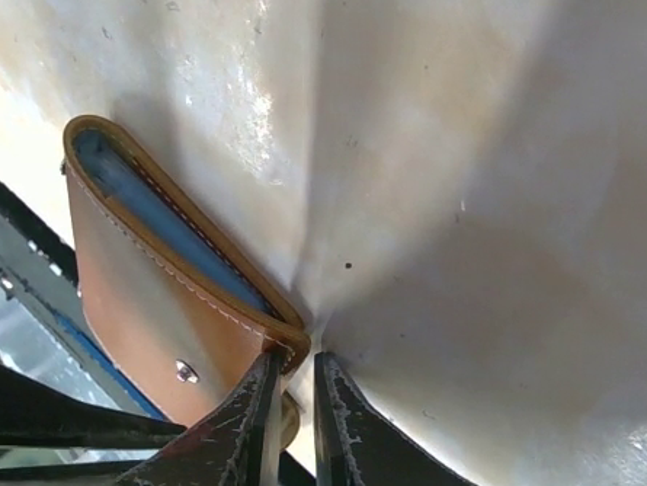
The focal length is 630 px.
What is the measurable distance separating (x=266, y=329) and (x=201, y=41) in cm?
6.1

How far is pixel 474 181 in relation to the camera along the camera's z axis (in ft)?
0.276

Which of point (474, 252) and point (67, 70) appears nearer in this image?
point (474, 252)

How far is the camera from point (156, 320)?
16.7cm

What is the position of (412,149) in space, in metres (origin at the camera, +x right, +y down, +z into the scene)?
(0.012, -0.013, 0.089)

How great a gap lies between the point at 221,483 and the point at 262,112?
62mm

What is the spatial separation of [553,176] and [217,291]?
8.4cm

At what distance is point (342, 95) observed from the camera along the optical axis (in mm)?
92

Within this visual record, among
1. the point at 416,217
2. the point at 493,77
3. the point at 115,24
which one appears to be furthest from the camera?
the point at 115,24

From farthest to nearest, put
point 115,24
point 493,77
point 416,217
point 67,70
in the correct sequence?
point 67,70 > point 115,24 > point 416,217 > point 493,77

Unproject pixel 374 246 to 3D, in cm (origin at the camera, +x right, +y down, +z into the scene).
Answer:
(0.9, 0.1, 10.9)

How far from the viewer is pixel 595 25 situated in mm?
62

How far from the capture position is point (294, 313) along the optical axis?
0.143 meters

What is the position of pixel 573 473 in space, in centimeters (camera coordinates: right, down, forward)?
(4.3, 4.0, 10.6)

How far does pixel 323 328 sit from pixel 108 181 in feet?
0.202

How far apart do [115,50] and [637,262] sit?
10.8cm

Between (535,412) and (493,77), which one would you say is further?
(535,412)

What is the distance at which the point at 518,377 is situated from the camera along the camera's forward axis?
0.332ft

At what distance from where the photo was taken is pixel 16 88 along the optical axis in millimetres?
189

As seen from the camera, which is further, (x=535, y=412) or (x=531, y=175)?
(x=535, y=412)

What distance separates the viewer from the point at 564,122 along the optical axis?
0.070 meters

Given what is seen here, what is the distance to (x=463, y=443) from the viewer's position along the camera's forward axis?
0.126 meters

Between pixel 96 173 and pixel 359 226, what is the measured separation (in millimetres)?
74
